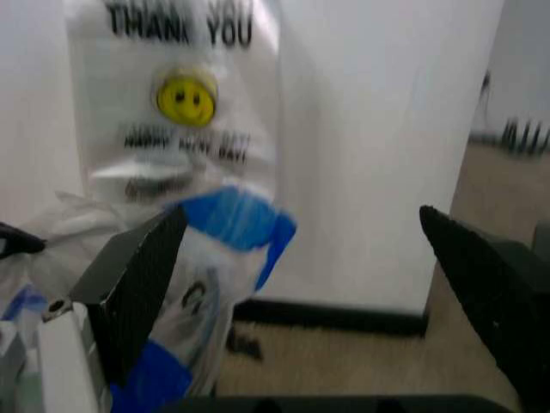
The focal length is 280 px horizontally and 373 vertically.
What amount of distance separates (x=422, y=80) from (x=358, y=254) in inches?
10.52

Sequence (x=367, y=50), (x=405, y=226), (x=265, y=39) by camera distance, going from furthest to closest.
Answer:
(x=405, y=226), (x=367, y=50), (x=265, y=39)

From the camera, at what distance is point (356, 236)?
0.56 meters

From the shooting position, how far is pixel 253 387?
0.52m

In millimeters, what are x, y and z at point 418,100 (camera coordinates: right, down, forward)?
(255, -141, 486)

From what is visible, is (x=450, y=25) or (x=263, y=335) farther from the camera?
(x=263, y=335)

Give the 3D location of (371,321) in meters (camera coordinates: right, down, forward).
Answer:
(0.218, 0.187, 0.615)

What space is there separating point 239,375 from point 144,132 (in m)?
0.38

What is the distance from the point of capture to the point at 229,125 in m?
0.45

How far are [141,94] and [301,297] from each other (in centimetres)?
42.6

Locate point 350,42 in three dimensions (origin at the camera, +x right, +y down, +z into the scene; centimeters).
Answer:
(12.8, -20.4, 46.1)

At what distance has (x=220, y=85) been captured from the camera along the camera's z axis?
437 millimetres

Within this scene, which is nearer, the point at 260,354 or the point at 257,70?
the point at 257,70

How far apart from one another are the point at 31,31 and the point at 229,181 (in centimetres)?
38.1

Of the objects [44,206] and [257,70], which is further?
[44,206]

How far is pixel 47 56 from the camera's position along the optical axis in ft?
1.56

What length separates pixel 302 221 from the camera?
1.825 feet

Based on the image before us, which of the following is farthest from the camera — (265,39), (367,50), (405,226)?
(405,226)

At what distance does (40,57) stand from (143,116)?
20.1cm

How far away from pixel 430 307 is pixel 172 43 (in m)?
0.70

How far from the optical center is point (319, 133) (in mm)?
506

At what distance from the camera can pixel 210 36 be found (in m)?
0.42

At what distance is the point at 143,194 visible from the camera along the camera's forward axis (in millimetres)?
487
